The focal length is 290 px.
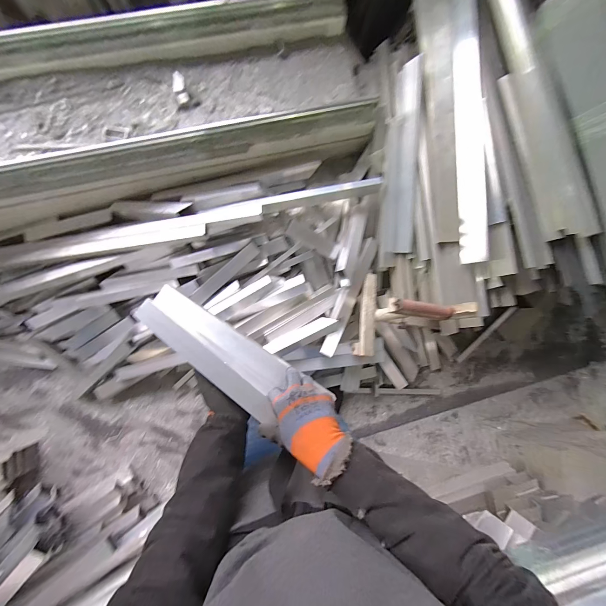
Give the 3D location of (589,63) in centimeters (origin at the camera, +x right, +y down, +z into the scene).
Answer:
(84.7, -71.1, 84.5)

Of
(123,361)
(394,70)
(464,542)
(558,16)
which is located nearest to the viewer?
(464,542)

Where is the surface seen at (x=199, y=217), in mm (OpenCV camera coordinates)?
(-440, -365, 1219)

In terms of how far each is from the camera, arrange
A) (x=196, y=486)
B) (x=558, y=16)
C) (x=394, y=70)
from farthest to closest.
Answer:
(x=394, y=70)
(x=558, y=16)
(x=196, y=486)

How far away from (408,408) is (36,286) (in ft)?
5.535

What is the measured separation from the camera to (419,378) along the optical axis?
1.354 m

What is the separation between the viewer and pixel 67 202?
1.010 meters

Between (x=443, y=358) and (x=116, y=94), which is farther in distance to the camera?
(x=443, y=358)

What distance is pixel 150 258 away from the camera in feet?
3.815

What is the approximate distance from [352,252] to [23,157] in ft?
3.818

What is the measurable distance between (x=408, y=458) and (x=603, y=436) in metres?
0.793

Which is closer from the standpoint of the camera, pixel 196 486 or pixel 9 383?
pixel 196 486

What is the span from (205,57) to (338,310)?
1037 millimetres

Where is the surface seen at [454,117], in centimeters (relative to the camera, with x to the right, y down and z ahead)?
(52.9, -64.7, 99.6)

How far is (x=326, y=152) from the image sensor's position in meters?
1.063

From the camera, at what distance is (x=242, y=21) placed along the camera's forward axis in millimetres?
1000

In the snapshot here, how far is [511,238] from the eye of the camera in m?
0.961

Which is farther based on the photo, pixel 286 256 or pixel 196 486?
pixel 286 256

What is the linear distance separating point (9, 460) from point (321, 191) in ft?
5.279

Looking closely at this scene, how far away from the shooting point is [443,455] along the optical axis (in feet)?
4.401

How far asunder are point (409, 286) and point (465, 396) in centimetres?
67.2

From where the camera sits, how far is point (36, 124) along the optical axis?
0.948m

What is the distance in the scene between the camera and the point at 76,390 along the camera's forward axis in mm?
1278
